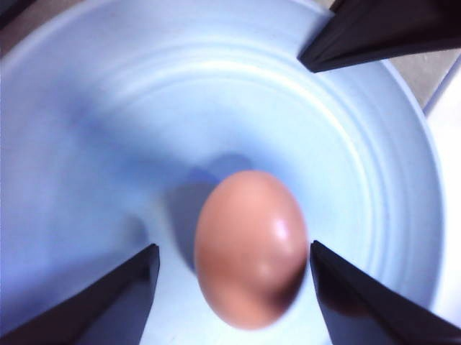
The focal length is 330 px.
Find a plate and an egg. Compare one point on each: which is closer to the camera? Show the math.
Plate: at (140, 100), depth ≈ 14.7 cm
Egg: at (252, 248), depth ≈ 11.6 cm
Compare the depths: 11.6 < 14.7
Closer: egg
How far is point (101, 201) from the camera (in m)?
0.132
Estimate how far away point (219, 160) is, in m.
0.152
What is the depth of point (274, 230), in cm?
11.8
